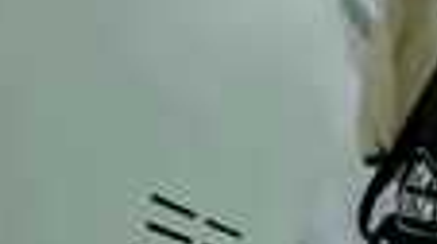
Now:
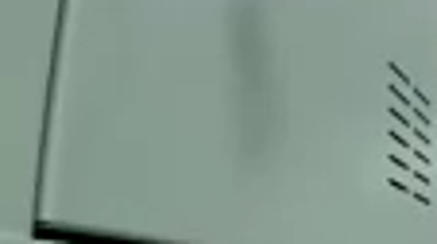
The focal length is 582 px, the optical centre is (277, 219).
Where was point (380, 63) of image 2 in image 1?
[139, 199]
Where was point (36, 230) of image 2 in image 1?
out of view
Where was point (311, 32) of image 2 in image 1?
out of view
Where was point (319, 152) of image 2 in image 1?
out of view
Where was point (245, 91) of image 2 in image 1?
out of view
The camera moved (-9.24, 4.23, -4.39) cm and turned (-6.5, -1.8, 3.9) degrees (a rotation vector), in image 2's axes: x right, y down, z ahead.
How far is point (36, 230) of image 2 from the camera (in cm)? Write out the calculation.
Match in image 1: out of view, so can't triangulate
Depth by eye ≈ 10.1 cm
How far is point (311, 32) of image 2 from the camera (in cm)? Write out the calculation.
Match in image 1: out of view, so can't triangulate
Depth by eye ≈ 19.2 cm
